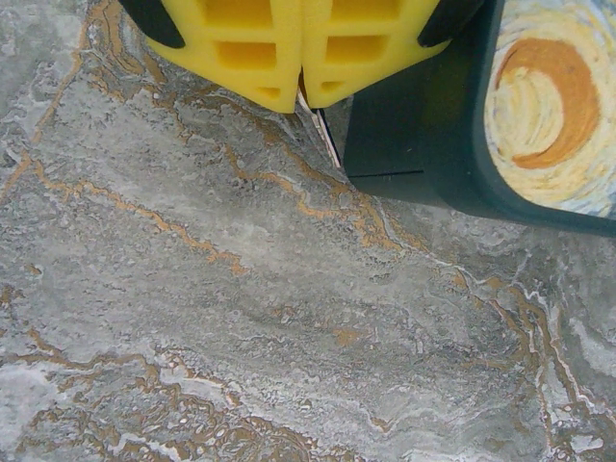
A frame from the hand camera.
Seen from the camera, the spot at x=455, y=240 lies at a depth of 140 mm.
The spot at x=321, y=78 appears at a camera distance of 75 mm.
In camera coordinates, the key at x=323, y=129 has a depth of 126 mm.
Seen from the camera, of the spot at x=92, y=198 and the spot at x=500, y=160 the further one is the spot at x=92, y=198.
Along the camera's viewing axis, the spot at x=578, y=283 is 152 mm out.
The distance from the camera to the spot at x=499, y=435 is 153 mm.
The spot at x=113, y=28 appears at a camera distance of 112 mm.
